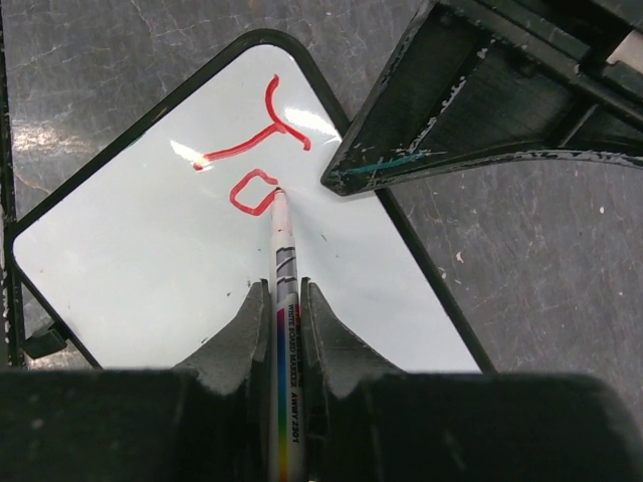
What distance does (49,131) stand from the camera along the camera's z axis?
26.9 cm

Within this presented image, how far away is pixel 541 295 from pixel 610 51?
0.379 meters

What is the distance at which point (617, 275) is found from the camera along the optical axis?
1.647ft

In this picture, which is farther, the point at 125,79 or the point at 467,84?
the point at 125,79

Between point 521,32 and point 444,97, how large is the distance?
0.030 m

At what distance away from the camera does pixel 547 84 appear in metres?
0.142

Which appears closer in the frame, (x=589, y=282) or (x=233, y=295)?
(x=233, y=295)

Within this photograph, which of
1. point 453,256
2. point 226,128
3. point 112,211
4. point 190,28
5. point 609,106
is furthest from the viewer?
point 453,256

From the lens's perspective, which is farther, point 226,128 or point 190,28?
point 190,28

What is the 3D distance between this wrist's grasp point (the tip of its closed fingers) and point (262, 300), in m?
0.034

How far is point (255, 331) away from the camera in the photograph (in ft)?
0.303

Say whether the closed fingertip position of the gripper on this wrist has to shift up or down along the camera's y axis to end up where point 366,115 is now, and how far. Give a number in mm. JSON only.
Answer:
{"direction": "up", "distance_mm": 63}

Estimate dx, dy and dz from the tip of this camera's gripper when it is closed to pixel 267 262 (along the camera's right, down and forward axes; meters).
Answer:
(-0.015, -0.007, 0.059)

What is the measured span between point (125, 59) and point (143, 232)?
147mm

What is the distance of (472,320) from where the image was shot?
1.361ft

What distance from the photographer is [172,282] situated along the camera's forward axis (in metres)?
0.225

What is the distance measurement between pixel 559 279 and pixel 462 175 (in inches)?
6.38

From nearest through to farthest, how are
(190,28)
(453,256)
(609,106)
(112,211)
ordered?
(609,106) < (112,211) < (190,28) < (453,256)

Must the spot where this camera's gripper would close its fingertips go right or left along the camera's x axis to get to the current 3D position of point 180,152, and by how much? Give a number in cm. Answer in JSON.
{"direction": "left", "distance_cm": 5.4}

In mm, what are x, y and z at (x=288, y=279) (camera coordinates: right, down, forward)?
(-10, 12, 136)

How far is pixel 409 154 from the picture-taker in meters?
0.165

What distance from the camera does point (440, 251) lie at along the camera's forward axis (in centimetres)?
39.9

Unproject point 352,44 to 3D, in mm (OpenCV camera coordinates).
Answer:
(25, -163, 363)

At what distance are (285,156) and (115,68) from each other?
0.179 m

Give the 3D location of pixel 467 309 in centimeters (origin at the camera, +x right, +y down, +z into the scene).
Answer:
(13.5, 6.4, 41.2)

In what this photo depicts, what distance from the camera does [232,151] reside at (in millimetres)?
191

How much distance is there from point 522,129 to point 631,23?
42 millimetres
